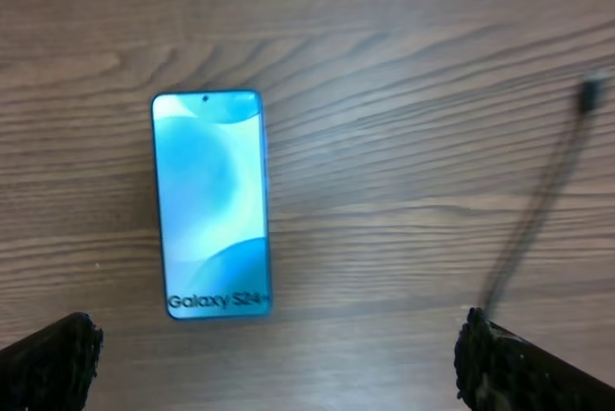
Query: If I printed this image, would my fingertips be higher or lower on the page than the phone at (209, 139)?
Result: lower
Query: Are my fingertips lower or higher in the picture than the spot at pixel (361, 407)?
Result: higher
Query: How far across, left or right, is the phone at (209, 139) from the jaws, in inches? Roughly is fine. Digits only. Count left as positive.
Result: 2
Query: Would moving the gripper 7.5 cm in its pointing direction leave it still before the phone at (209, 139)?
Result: yes
